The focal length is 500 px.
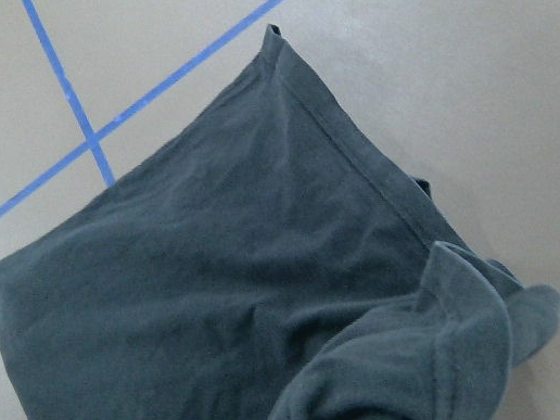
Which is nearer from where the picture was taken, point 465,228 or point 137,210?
point 465,228

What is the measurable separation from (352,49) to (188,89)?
145mm

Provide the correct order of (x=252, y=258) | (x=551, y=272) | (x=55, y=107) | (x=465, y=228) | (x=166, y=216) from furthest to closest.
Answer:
(x=55, y=107)
(x=166, y=216)
(x=252, y=258)
(x=465, y=228)
(x=551, y=272)

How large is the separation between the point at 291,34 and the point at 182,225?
18.3cm

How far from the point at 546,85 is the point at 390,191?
127mm

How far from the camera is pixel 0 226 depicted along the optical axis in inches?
18.54

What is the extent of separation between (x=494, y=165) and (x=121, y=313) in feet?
0.945

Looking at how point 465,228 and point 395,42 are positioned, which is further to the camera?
point 395,42

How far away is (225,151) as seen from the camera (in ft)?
1.332

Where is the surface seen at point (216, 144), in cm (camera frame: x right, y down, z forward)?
(-5.2, -5.3, 41.0)

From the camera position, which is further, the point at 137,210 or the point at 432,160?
the point at 137,210

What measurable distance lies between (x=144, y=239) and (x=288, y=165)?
0.408 ft

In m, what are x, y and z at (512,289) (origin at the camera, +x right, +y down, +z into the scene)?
(0.139, 0.047, 0.297)

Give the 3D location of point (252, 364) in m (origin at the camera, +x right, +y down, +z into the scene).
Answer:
(-0.019, 0.105, 0.339)

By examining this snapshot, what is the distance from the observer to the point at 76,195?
450 mm

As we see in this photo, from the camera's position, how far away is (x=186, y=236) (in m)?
0.377

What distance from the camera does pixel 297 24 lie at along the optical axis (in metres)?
0.422

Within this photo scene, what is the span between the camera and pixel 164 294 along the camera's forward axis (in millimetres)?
370

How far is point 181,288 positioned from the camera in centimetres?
36.8

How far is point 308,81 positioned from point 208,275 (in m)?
0.170

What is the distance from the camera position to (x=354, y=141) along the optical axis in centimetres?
36.8

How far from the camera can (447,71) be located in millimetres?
366

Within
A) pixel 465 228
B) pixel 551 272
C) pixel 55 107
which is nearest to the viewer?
pixel 551 272
